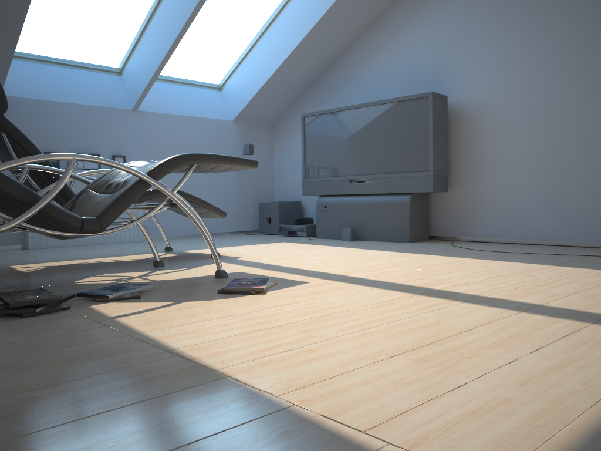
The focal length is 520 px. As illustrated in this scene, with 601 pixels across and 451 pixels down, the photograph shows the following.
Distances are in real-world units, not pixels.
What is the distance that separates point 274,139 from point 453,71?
2.85m

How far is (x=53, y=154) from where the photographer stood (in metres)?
2.36

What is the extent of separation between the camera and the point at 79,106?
5532mm

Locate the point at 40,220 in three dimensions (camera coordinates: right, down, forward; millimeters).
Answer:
(-1235, -24, 2475)

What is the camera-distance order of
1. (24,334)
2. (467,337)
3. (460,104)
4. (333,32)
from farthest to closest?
(333,32), (460,104), (24,334), (467,337)

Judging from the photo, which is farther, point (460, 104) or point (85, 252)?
point (460, 104)

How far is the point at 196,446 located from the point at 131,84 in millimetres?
5627

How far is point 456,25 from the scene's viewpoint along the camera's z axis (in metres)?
5.16

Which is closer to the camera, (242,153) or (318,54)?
(318,54)

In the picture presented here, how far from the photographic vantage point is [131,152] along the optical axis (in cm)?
593

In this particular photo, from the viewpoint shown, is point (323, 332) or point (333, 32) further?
point (333, 32)

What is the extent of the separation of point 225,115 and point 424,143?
289cm

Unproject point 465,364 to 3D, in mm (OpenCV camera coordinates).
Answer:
(426, 361, 1347)

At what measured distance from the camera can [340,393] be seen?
3.81 ft

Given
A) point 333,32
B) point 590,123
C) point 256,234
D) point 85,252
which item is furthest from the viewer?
point 256,234

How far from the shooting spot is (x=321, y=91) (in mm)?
6587

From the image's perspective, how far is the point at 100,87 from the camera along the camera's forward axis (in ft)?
19.1

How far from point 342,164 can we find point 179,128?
2098mm

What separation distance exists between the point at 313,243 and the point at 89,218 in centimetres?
299

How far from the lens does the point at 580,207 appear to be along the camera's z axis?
14.4ft

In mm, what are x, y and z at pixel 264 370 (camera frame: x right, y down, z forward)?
(-91, 370, 1332)

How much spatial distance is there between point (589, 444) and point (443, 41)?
5.00 metres

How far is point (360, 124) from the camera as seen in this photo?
5526 mm
